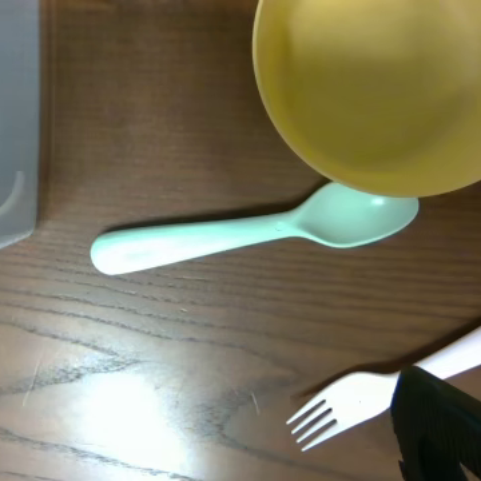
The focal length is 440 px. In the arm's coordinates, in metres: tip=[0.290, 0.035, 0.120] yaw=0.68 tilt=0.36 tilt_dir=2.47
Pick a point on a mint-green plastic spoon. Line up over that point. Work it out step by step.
Mint-green plastic spoon: pixel (345, 218)
Where the gripper would land: (201, 287)
Offset right in the picture ≈ 0.069 m
Offset up in the picture ≈ 0.036 m
Picture right, in the arm's axes = (cos(yaw), sin(yaw)) = (cos(0.68), sin(0.68)) = (0.778, 0.629)
Picture up, in the arm's axes = (-sin(yaw), cos(yaw)) = (-0.629, 0.778)
Move = offset right × picture right + offset up × picture up = 0.069 × (0.778, 0.629) + 0.036 × (-0.629, 0.778) = (0.031, 0.071) m
Goal = tip + move = (0.290, 0.035) + (0.031, 0.071) = (0.321, 0.106) m
Distance to move = √(0.031² + 0.071²) = 0.077 m
Lined up already (within 0.02 m)? 0.077 ≥ 0.02, so no
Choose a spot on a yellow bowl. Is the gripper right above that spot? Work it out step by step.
Yellow bowl: pixel (413, 87)
Where the gripper would land: (201, 287)
Offset right in the picture ≈ 0.100 m
Offset up in the picture ≈ 0.099 m
Picture right, in the arm's axes = (cos(yaw), sin(yaw)) = (cos(0.68), sin(0.68)) = (0.778, 0.629)
Picture up, in the arm's axes = (-sin(yaw), cos(yaw)) = (-0.629, 0.778)
Move = offset right × picture right + offset up × picture up = 0.100 × (0.778, 0.629) + 0.099 × (-0.629, 0.778) = (0.016, 0.140) m
Goal = tip + move = (0.290, 0.035) + (0.016, 0.140) = (0.306, 0.175) m
Distance to move = √(0.016² + 0.140²) = 0.141 m
Lined up (within 0.02 m)? 0.141 ≥ 0.02, so no
